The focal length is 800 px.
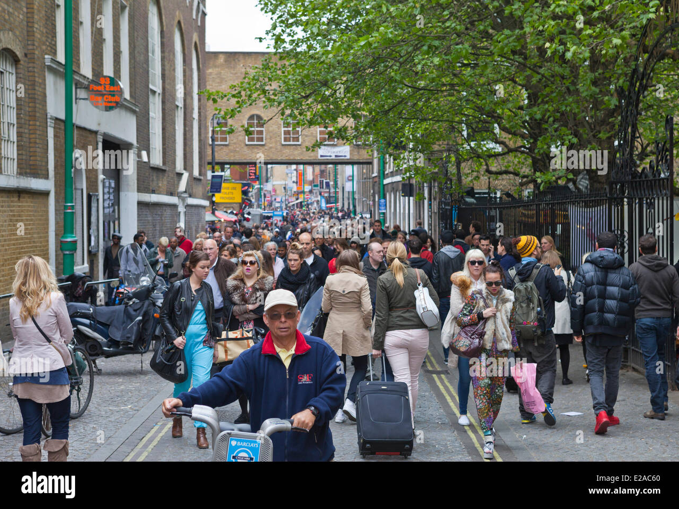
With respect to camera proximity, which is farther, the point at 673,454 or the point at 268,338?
the point at 673,454

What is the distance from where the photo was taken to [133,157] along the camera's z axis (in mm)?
25464

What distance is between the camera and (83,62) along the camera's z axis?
791 inches

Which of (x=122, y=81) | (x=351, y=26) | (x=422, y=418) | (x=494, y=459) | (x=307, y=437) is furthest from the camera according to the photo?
(x=122, y=81)

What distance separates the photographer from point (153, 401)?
31.2 feet

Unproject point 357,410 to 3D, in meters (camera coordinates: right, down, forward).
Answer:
(0.16, 1.38, 7.14)

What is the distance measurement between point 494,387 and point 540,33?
8.02 meters

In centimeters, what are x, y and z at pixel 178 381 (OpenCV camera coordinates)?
(-152, 120, 763)

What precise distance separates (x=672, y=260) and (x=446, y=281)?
3420 millimetres

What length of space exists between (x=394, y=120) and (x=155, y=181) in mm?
14205

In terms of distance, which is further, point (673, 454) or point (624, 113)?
point (624, 113)

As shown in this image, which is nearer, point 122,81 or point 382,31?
point 382,31

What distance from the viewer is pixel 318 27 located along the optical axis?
15907 mm

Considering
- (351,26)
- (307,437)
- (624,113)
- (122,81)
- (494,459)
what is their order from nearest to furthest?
(307,437), (494,459), (624,113), (351,26), (122,81)

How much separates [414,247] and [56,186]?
9.98 m

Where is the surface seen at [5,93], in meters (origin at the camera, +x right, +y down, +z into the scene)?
(-6.21, -2.98, 14.95)

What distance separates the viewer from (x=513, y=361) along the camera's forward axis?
331 inches

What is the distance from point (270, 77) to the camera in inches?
732

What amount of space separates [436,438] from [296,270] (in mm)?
3072

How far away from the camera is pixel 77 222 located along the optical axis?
19.7 m

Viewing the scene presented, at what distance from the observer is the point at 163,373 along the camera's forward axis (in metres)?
7.59

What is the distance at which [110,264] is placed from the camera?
55.1ft

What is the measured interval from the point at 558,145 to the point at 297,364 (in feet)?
39.1
